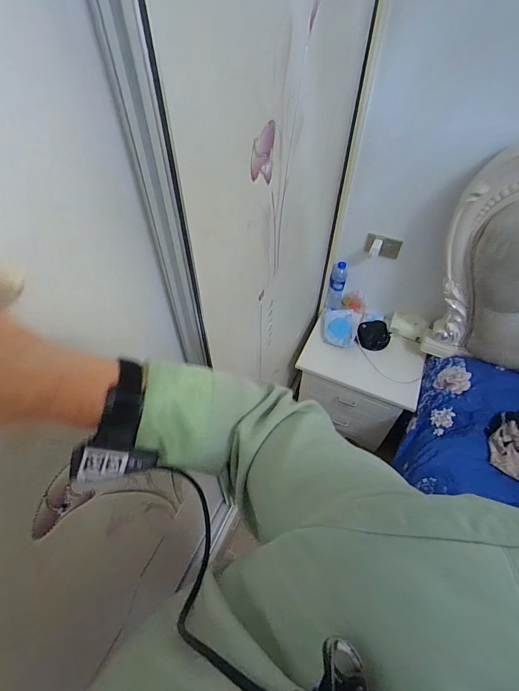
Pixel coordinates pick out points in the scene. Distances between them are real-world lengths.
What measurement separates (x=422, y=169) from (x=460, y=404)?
79.1 cm

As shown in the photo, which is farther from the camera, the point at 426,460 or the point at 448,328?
the point at 448,328

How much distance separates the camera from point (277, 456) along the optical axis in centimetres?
28.8

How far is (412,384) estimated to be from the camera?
131.6 cm

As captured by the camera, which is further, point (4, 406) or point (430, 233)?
point (430, 233)

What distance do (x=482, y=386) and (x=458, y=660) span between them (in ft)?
3.888

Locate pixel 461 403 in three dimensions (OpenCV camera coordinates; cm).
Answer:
(68.6, 19.6, 115.1)

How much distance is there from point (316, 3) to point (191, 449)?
67.7 cm

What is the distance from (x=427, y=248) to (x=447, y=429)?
2.003ft

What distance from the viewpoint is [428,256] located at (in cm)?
115.2

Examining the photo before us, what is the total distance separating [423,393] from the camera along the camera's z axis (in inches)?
48.78

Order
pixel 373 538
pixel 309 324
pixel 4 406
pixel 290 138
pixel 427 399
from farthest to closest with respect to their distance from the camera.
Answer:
pixel 309 324 > pixel 427 399 > pixel 290 138 > pixel 4 406 > pixel 373 538

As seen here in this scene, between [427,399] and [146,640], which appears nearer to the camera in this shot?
[146,640]

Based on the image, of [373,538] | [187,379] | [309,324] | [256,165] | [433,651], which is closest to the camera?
[433,651]

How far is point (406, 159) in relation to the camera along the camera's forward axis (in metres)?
1.169

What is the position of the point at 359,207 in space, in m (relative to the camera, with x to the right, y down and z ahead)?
(0.408, -0.561, 1.380)

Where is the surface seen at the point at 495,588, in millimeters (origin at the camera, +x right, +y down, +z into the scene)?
(96, 100, 139)

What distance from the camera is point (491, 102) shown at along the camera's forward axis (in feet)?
3.012

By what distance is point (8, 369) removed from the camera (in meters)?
0.250

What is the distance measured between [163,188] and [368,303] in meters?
1.318

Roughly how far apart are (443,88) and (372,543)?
1.358 m

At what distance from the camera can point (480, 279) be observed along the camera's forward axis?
1.045 m

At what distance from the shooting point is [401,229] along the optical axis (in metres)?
1.225
